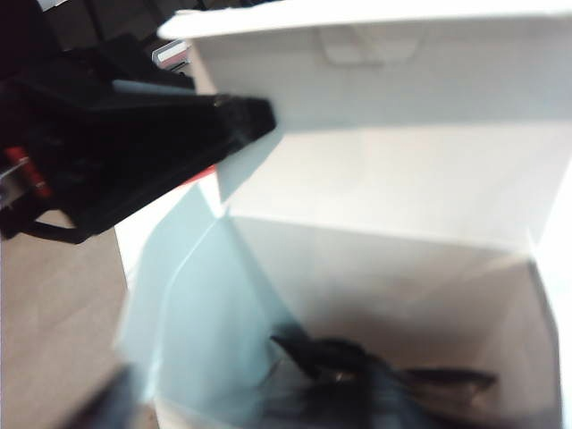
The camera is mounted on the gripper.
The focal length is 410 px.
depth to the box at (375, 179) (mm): 144
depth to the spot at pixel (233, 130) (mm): 135
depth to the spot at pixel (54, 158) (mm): 145
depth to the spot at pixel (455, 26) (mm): 103
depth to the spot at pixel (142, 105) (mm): 135
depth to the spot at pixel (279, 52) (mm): 119
